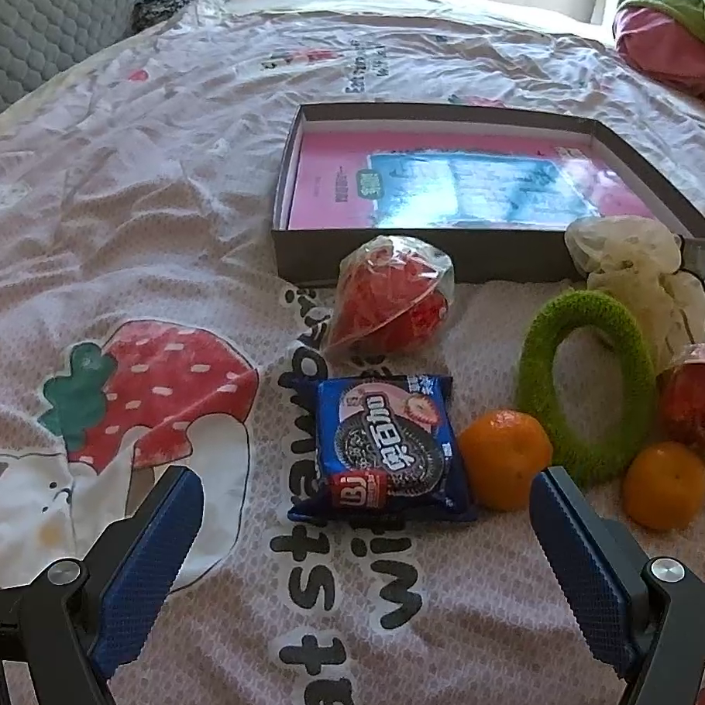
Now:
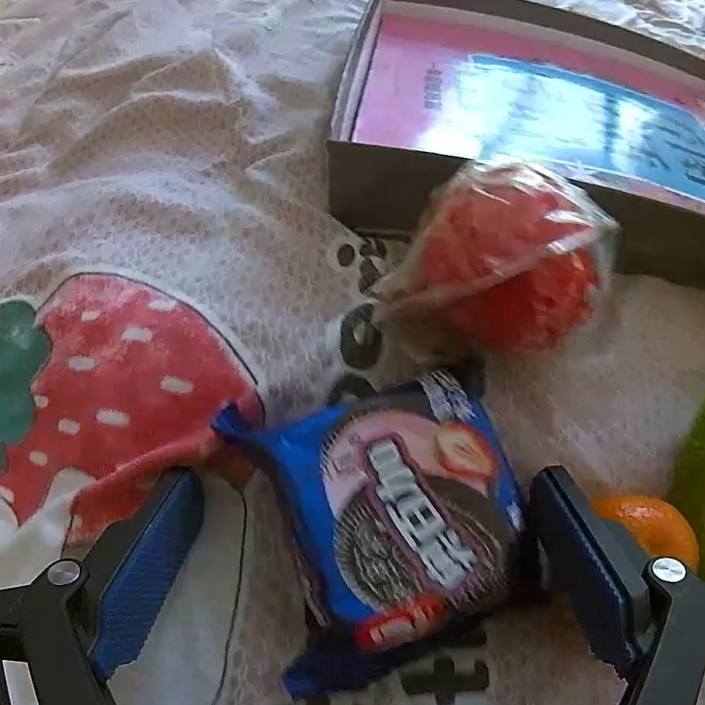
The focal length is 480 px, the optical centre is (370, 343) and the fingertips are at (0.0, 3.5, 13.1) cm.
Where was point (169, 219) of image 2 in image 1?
[179, 289]
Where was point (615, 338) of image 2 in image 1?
[465, 319]
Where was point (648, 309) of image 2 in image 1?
[491, 300]
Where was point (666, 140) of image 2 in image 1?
[522, 187]
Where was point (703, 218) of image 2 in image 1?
[540, 233]
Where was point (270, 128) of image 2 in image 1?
[233, 230]
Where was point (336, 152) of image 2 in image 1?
[278, 238]
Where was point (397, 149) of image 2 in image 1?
[319, 230]
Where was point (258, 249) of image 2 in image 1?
[237, 301]
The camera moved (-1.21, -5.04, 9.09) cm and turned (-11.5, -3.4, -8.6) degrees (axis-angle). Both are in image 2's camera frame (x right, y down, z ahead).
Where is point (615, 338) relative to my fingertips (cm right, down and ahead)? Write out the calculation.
Match in image 1: (465, 319)
Lens distortion: too large to triangulate
Depth ≈ 14.3 cm
Right of the camera ≈ 8.0 cm
Down from the camera ≈ -0.2 cm
Offset = (right, down, depth) - fingertips = (8.0, -0.2, 14.3) - (0.0, 3.5, 13.1) = (8.0, -3.7, 1.2) cm
Would closing now pinch that exact spot? no
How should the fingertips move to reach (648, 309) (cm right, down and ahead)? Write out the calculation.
Match in image 1: (491, 300)
Lens distortion: too large to triangulate
Depth ≈ 15.2 cm
Right of the camera ≈ 10.0 cm
Down from the camera ≈ -1.2 cm
Offset = (right, down, depth) - fingertips = (10.0, -1.2, 15.2) - (0.0, 3.5, 13.1) = (10.0, -4.7, 2.1) cm
Would closing now pinch that exact spot? no
